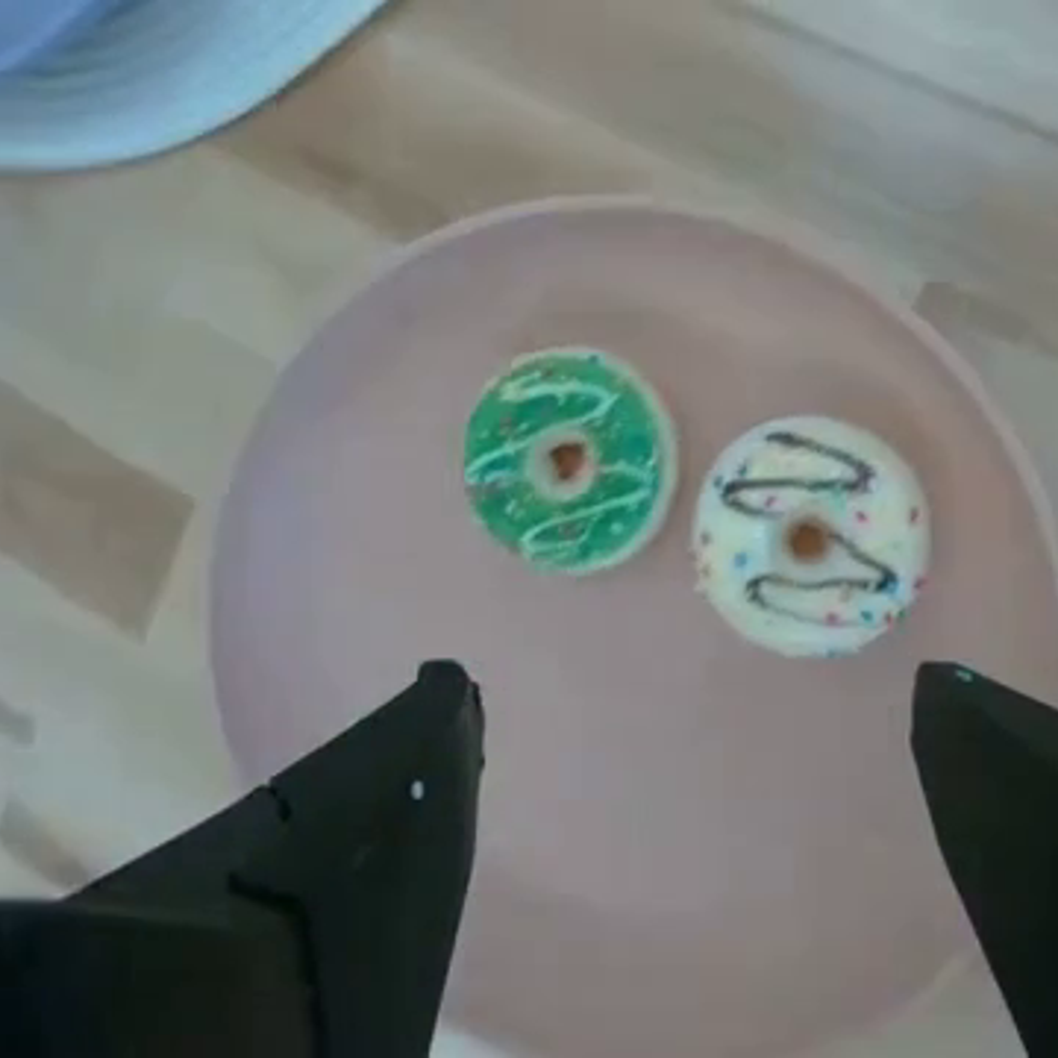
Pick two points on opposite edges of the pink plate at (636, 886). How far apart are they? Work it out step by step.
Actual size ≈ 19.0 cm
Edges: (368, 286), (937, 974)
Apparent size = √((937 - 368)² + (974 - 286)²) = 893 px
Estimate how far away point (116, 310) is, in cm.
26.0
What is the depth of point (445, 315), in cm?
21.7
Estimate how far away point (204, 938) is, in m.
0.048
